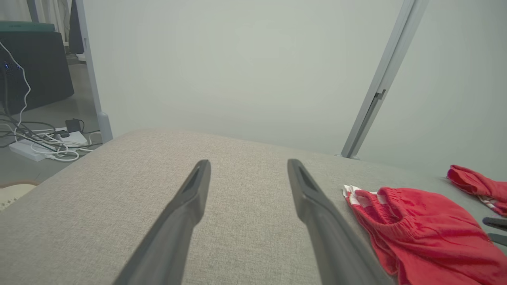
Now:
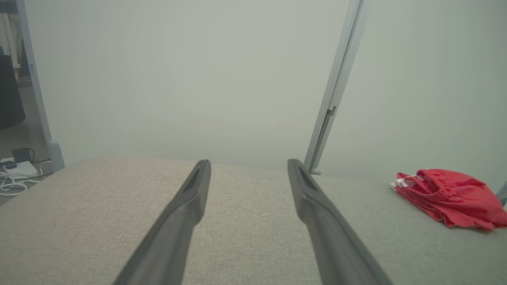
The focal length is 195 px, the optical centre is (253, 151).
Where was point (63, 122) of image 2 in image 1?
[112, 95]
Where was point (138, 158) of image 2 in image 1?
[186, 130]
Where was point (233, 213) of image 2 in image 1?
[284, 187]
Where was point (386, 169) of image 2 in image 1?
[434, 160]
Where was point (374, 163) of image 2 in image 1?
[421, 152]
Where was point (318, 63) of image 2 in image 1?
[372, 38]
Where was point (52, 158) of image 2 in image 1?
[102, 128]
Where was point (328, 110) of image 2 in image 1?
[377, 93]
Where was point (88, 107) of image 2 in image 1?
[135, 81]
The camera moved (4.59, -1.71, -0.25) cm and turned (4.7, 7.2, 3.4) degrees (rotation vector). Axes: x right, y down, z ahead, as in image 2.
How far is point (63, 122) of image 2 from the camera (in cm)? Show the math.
Same point in image 1: (112, 95)
Lens distortion: too large to triangulate
Depth: about 67.0 cm
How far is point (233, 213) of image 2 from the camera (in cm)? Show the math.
Same point in image 1: (284, 187)
Lens distortion: small
Corrected for the turn = (284, 187) rotated by (-4.7, -7.2, -3.4) degrees = (262, 202)
Shift in x = 262 - 233 = 29 px
Pixels from centre = 262 - 253 = 9 px
Depth = (focal length * move right - pixels from centre * move ahead) / shift = (195 * 4.59 - 9 * (-0.25)) / 29 = (895.05 - (-2.25)) / 29 = 897.3 / 29 = 30.9 cm
